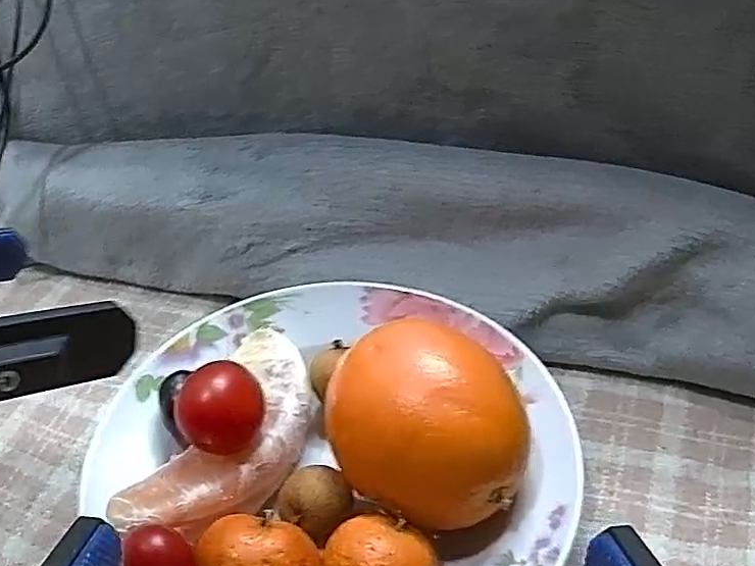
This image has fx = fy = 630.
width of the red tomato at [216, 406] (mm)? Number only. 31
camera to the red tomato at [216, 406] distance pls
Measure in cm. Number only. 20.9
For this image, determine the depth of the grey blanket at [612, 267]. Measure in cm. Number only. 25.2
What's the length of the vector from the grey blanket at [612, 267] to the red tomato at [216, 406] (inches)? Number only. 6.8
